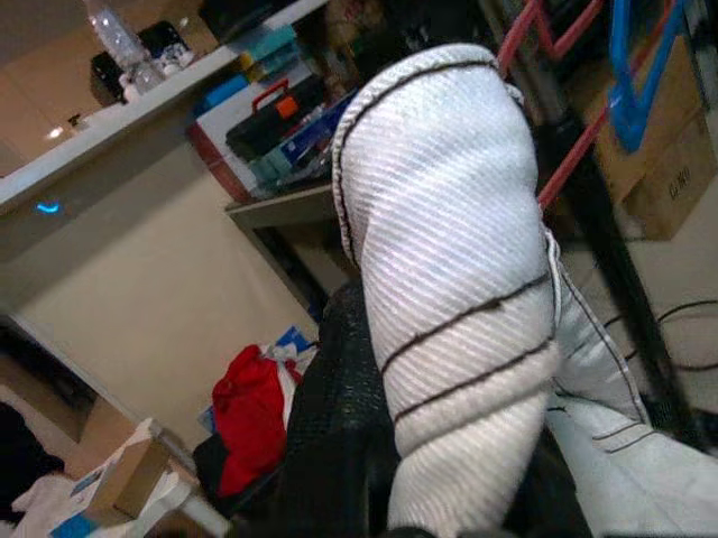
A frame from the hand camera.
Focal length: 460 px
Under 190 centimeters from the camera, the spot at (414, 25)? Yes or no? yes
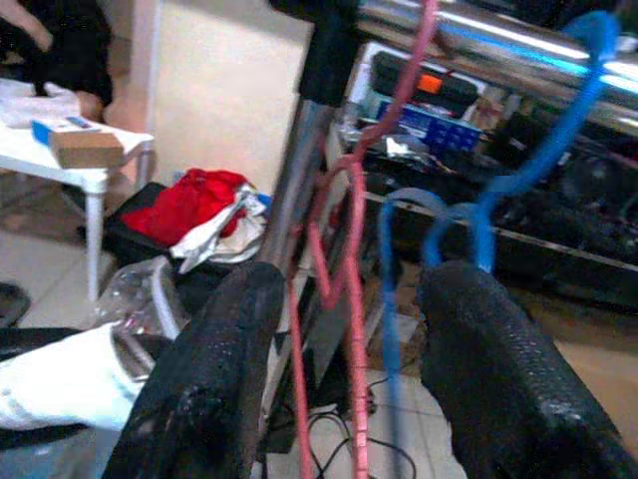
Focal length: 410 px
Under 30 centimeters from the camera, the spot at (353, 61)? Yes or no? yes
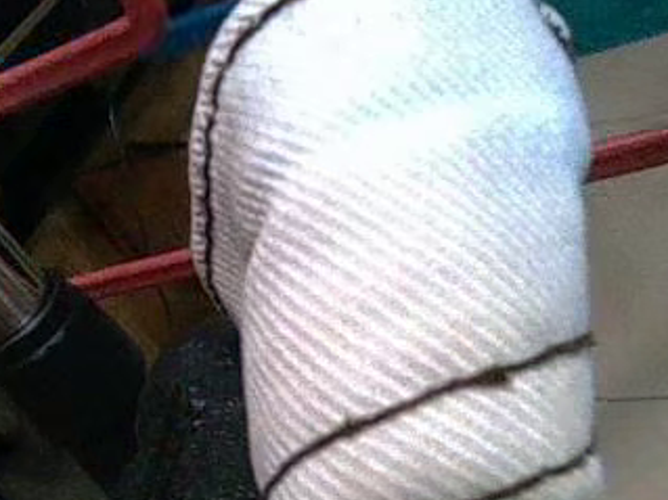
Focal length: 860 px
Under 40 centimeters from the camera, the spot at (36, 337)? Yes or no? yes
